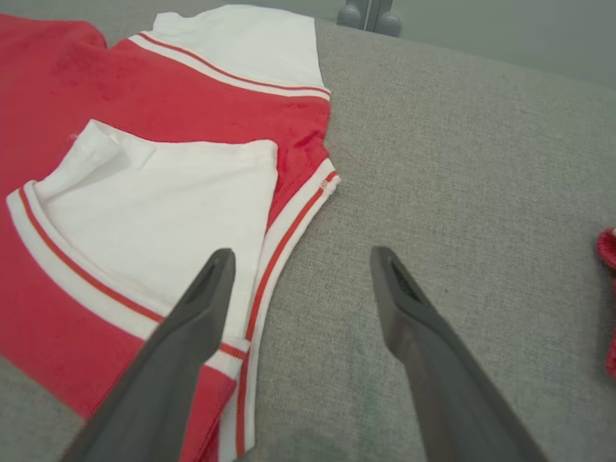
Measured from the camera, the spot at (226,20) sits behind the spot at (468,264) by 8.4 centimeters.
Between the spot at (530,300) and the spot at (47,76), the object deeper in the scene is the spot at (47,76).
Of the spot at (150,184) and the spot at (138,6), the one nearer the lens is the spot at (150,184).
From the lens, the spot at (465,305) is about 18.6 centimeters away.
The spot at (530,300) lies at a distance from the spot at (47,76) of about 35.5 centimeters.
